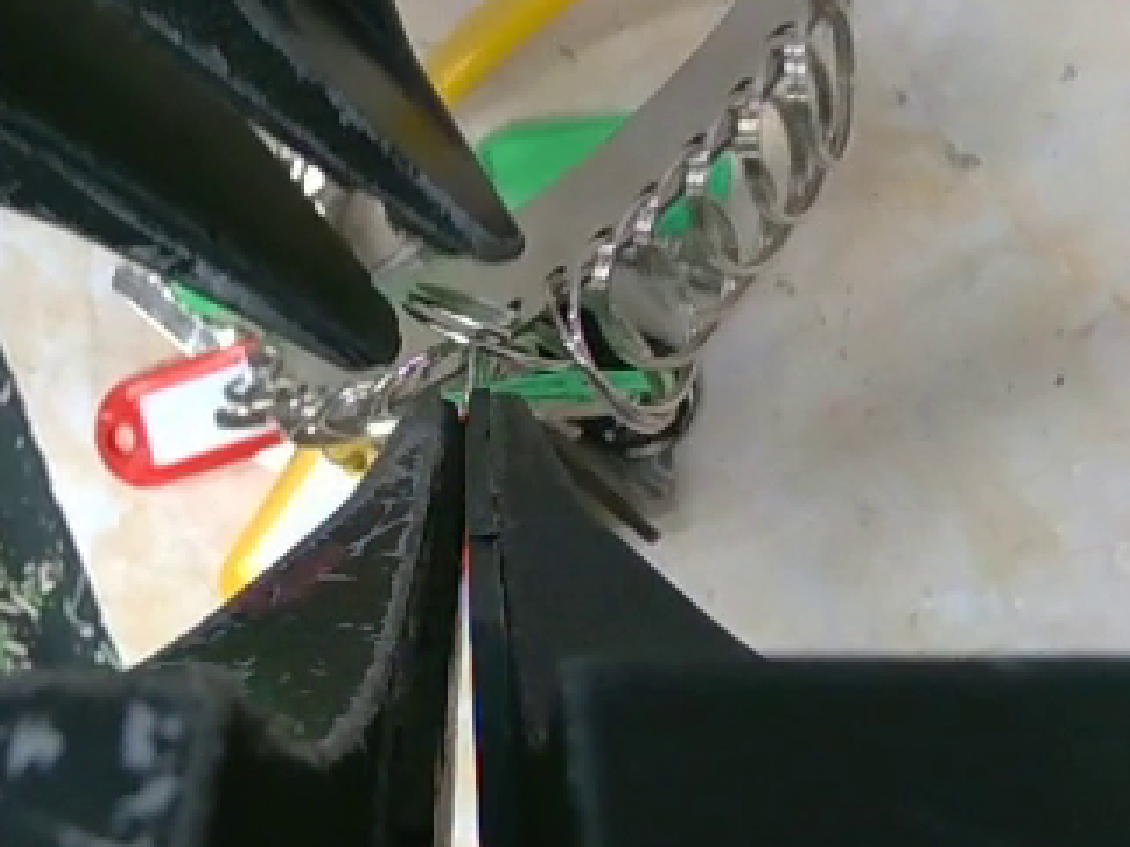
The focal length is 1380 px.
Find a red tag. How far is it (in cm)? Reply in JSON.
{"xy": [155, 414], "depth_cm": 27.3}
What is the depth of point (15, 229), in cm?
28.1
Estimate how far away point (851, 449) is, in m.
0.241
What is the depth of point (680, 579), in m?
0.248
